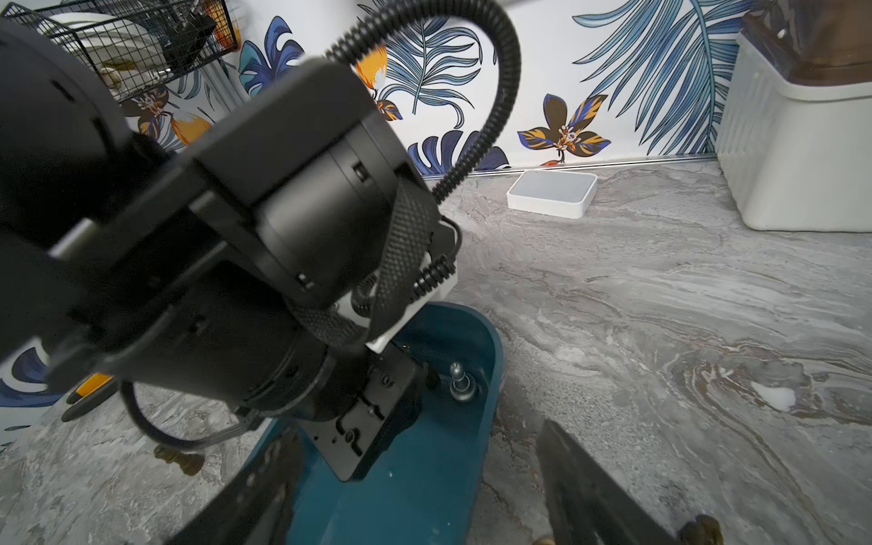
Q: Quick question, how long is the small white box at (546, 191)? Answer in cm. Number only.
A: 11.0
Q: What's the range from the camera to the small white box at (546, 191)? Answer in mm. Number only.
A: 423
